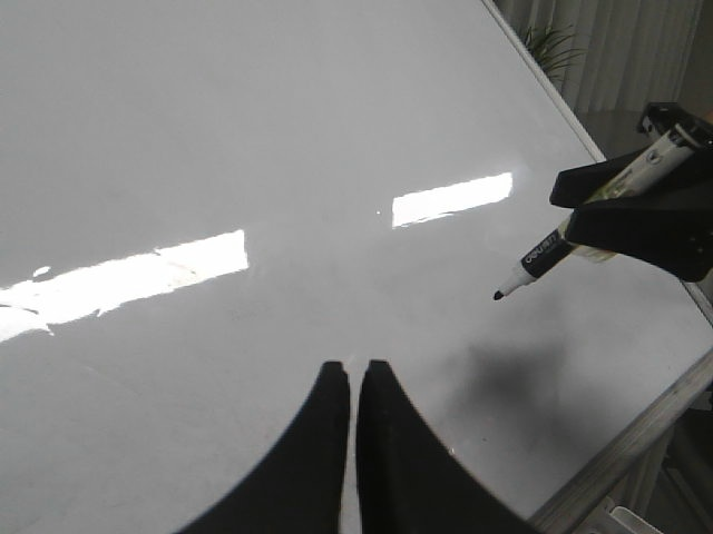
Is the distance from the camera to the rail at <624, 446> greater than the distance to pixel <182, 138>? Yes.
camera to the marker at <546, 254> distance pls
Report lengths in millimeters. 297
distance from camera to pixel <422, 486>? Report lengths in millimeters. 70
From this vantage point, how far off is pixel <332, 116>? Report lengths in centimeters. 39.4
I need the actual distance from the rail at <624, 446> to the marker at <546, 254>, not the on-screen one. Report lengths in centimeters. 17.8
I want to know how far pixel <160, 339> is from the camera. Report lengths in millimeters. 261
